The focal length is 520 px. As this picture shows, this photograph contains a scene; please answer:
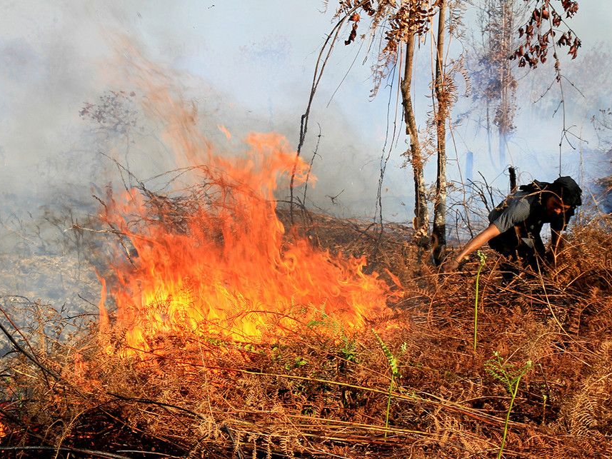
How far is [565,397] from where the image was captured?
2.81 metres

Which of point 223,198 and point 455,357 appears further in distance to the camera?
point 223,198

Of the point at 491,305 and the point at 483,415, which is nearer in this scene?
the point at 483,415

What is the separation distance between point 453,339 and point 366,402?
1.08 metres

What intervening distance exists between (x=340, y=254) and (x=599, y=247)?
2703mm

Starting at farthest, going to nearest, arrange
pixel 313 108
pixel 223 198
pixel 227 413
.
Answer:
1. pixel 313 108
2. pixel 223 198
3. pixel 227 413

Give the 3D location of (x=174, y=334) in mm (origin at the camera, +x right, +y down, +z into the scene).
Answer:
(-863, 689, 3426)

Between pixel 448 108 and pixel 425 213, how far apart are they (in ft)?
3.85

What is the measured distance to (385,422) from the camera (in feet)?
9.11

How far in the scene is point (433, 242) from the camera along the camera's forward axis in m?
5.98

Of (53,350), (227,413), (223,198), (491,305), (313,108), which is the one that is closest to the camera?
(227,413)

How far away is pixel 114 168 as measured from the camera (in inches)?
324

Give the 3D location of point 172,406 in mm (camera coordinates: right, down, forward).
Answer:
(-653, 866, 2551)

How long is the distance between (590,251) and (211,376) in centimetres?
359

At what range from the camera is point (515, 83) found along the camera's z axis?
15.1 meters

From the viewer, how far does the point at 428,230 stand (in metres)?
5.97

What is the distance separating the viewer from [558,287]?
4.28 metres

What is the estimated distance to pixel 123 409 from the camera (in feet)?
8.95

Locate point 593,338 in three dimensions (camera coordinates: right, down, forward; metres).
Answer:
(1.89, 0.72, 3.48)

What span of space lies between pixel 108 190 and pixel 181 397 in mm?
4907

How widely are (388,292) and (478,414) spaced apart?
2.14 meters

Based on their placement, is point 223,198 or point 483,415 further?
point 223,198

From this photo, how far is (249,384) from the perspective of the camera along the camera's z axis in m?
2.90
